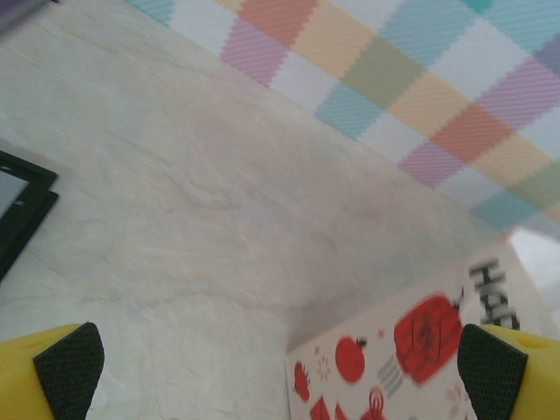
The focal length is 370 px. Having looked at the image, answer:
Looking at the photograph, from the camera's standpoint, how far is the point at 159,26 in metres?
0.540

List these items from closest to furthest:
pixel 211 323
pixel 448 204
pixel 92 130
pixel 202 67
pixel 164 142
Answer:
pixel 211 323 → pixel 92 130 → pixel 164 142 → pixel 202 67 → pixel 448 204

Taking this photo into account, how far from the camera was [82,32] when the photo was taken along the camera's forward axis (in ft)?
1.537

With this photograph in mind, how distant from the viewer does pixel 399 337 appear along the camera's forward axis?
252 mm

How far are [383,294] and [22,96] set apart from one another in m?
0.496

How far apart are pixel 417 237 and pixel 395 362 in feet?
1.212

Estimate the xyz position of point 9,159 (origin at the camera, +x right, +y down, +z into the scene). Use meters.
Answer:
(-0.237, -0.045, 0.314)

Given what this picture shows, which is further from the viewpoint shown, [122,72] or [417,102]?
[417,102]

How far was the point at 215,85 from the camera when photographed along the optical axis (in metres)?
0.534

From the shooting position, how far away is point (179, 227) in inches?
15.95

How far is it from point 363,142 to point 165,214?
370 millimetres

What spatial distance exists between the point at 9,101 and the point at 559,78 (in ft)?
2.174

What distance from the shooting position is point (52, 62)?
42.7cm

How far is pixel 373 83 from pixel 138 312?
440mm

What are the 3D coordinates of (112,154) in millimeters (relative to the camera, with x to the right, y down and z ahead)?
(-189, -63, 408)

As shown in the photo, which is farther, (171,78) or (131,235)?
(171,78)

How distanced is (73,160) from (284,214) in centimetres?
25.3

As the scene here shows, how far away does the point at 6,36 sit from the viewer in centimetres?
42.8

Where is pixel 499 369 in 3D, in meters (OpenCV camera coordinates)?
(0.048, 0.035, 0.079)

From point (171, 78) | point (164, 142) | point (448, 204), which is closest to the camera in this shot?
point (164, 142)

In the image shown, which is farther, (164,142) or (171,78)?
(171,78)

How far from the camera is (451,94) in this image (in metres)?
0.523

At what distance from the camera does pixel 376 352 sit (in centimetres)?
26.5
